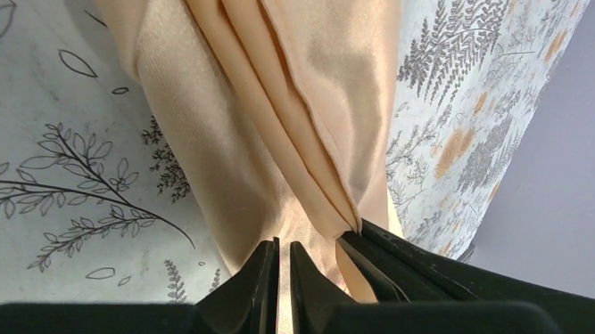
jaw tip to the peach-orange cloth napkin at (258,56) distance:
7.1 centimeters
